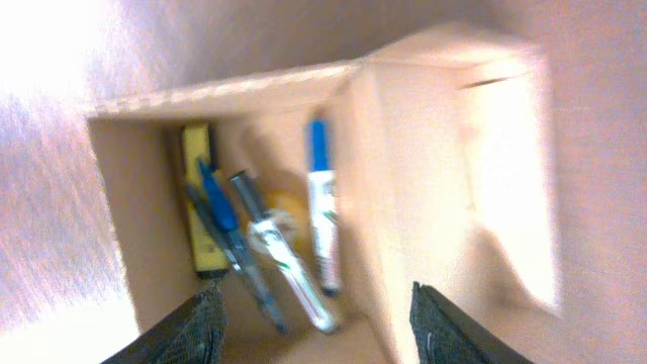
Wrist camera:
left or right of the gripper, the yellow highlighter?
Answer:
Left.
How much reach is still needed along the approach axis to get level with the yellow highlighter (cm)? A rough figure will do.
Answer:
13 cm.
